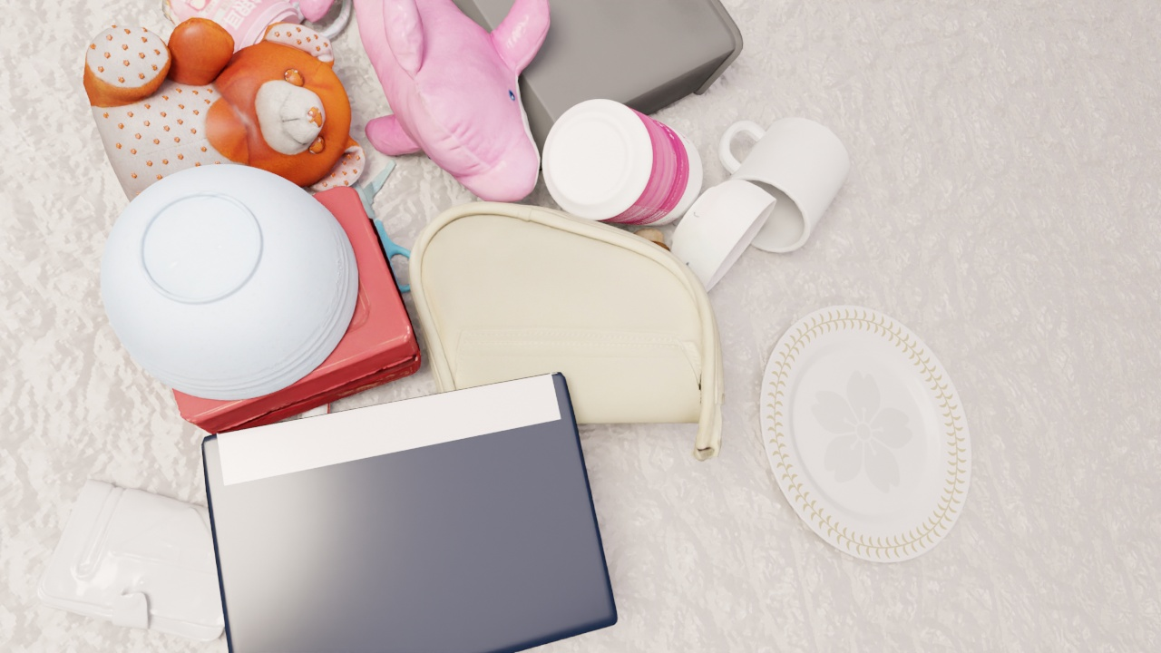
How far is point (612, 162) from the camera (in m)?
0.634
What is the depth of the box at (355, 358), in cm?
57.3
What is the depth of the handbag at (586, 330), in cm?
63.7
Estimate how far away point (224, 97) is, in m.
0.548
